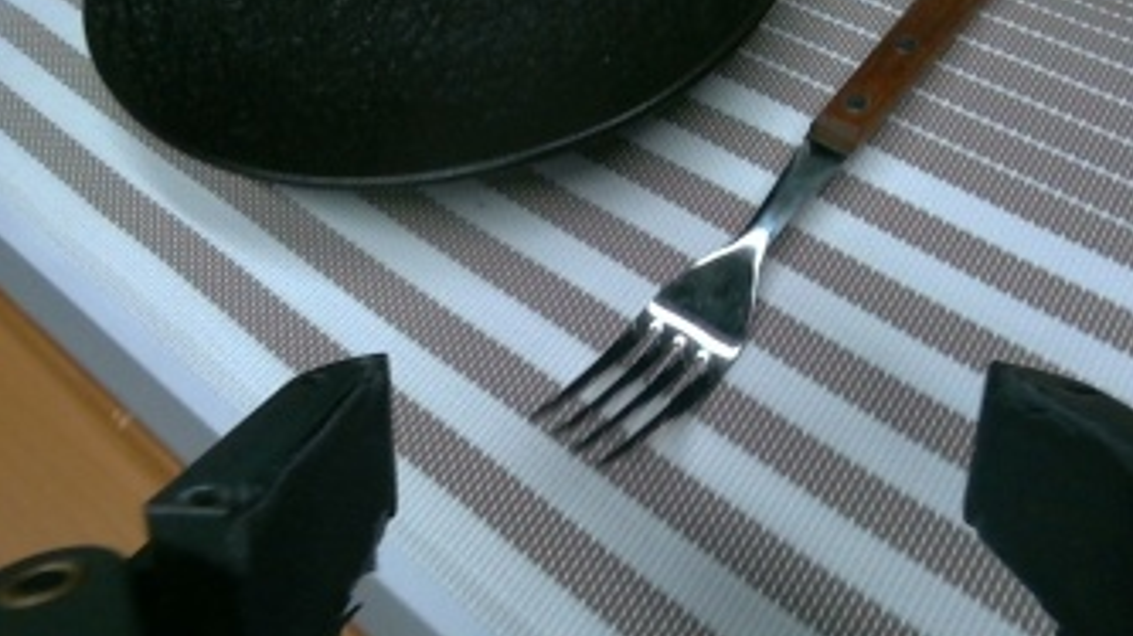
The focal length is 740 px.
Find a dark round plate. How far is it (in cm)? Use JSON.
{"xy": [331, 59], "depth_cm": 21.3}
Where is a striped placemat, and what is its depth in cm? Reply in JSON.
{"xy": [746, 586], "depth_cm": 14.6}
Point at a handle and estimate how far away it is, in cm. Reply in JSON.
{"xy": [937, 15], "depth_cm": 20.3}
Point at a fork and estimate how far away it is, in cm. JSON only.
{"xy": [675, 348], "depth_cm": 17.2}
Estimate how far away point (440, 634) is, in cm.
14.6
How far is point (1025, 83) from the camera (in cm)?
20.3
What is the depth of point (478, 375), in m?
0.172
